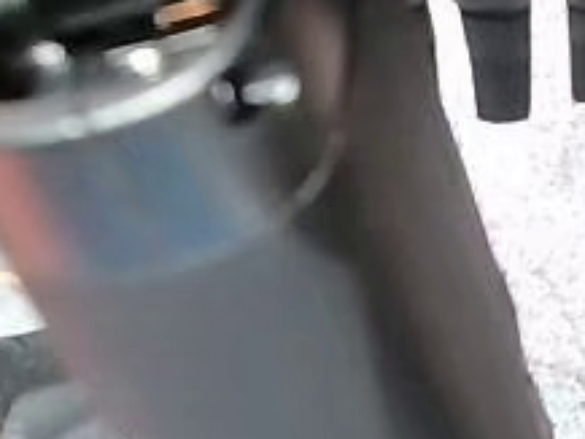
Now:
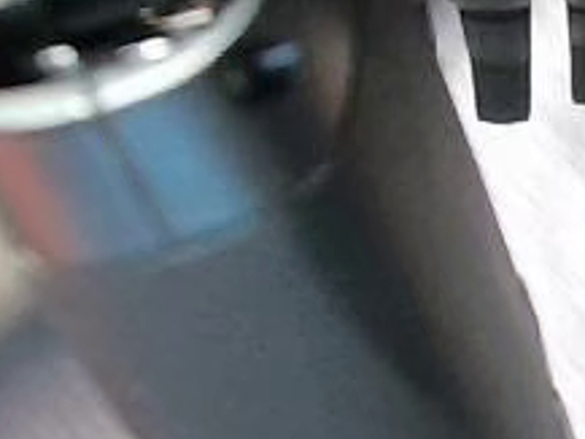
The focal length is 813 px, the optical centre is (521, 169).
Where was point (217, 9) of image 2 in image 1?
moved
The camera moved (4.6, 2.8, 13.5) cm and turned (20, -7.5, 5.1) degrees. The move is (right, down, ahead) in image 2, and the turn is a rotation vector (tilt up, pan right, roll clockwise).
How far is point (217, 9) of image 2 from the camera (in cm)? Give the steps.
Match in image 1: it moved, so can't triangulate
Depth ≈ 5.8 cm
